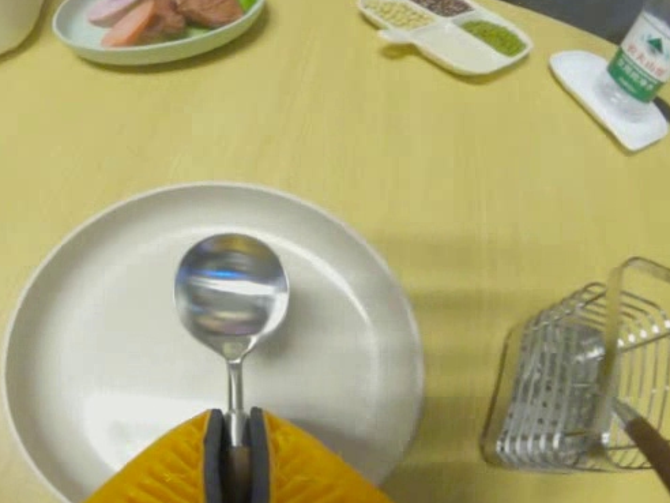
Q: Given pixel <557, 12> and pixel <603, 132>, return the one closer to the camera.
A: pixel <603, 132>
Q: In this picture, how far from the camera is pixel <395, 56> in millimetres?
A: 392
Q: How far off is pixel <399, 49> from whoever took this picture in millimetres?
A: 399
Q: Please report the distance between the lens and pixel <384, 160>. Report lengths in millimetres.
A: 323
Q: How far is pixel <81, 10> from me, looking through this camera in millimetres?
A: 365
